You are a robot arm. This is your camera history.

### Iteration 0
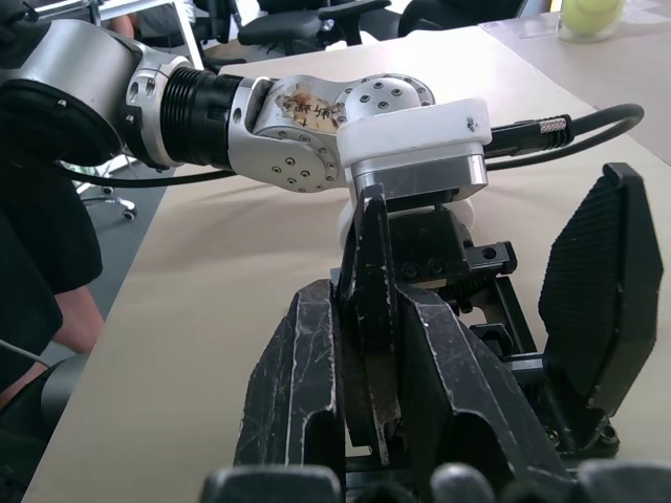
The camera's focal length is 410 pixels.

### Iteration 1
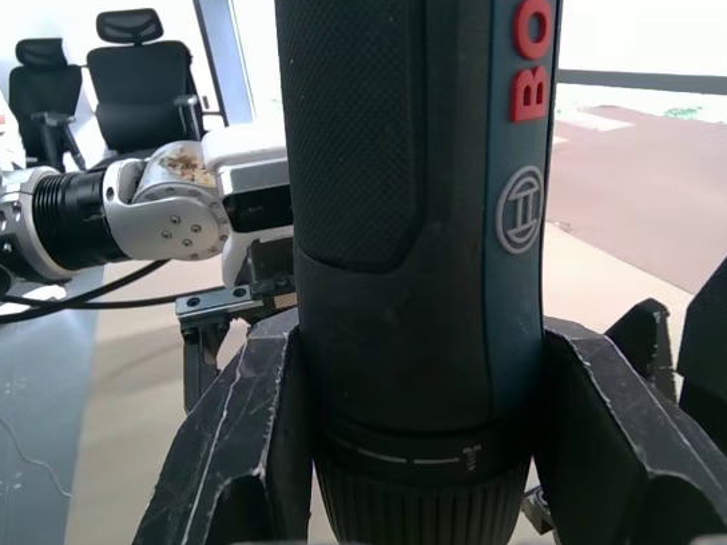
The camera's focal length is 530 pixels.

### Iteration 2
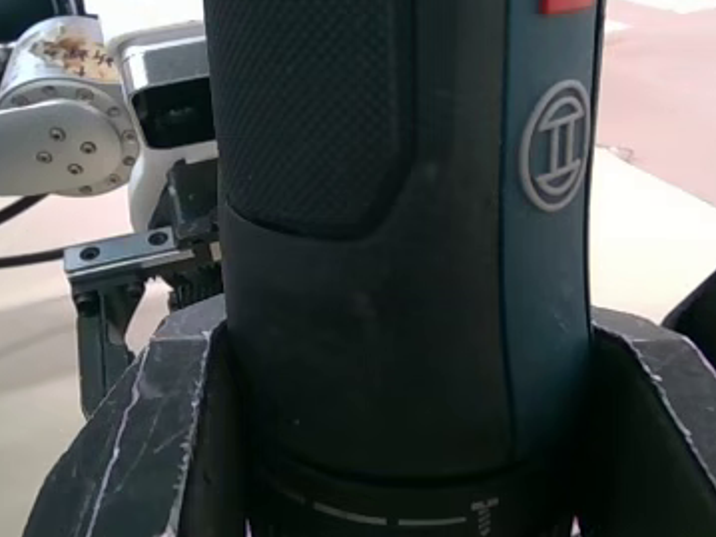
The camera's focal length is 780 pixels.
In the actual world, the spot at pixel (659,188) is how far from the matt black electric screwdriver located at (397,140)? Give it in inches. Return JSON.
{"value_in": 15.5}
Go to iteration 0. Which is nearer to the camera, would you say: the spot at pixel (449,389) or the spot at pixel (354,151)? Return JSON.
{"value": "spot at pixel (449,389)"}
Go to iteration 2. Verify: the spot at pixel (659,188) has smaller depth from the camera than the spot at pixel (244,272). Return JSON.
{"value": false}
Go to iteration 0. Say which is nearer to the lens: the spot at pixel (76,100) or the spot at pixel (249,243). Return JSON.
{"value": "spot at pixel (76,100)"}
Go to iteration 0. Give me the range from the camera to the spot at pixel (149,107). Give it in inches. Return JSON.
{"value_in": 8.5}
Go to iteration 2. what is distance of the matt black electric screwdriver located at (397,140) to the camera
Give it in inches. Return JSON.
{"value_in": 2.4}
